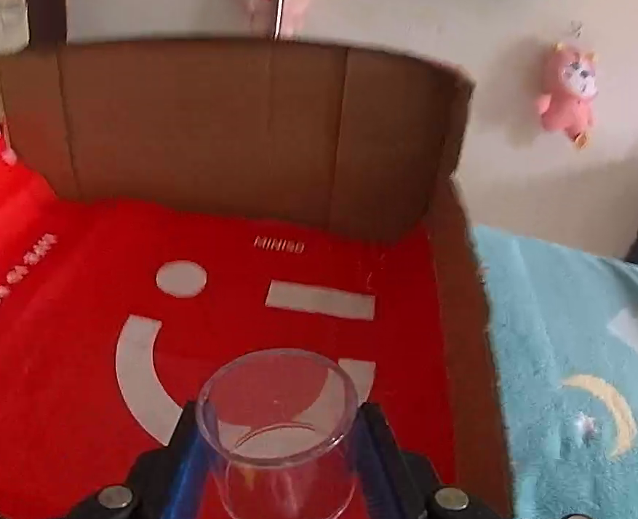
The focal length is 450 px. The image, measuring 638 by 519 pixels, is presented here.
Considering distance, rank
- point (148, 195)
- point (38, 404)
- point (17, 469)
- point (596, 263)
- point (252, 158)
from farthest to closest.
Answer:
point (596, 263) → point (148, 195) → point (252, 158) → point (38, 404) → point (17, 469)

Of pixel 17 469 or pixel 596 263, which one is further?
pixel 596 263

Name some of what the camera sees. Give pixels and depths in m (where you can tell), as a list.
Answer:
- box (222, 124): 0.290 m
- teal blanket (608, 416): 0.219 m
- clear plastic cup (284, 437)

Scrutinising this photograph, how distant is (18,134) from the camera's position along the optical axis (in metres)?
0.302

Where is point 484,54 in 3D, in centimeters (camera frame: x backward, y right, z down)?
(-95.9, 41.0, -50.6)

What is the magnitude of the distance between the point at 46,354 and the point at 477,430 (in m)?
0.212

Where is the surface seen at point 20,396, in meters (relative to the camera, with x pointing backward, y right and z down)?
(-0.179, -0.148, 0.066)

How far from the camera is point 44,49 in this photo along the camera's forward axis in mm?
262

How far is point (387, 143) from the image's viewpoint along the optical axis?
28.2cm

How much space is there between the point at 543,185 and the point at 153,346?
1167 mm

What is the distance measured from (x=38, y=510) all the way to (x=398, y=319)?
0.705 feet

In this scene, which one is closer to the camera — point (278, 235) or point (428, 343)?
point (428, 343)

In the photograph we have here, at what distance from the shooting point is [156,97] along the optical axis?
282 millimetres

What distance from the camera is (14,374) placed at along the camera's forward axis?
0.188m

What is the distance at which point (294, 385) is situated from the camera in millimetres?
127

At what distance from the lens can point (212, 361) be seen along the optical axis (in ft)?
0.724

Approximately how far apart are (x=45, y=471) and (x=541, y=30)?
1.192 metres

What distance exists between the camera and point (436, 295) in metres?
0.241
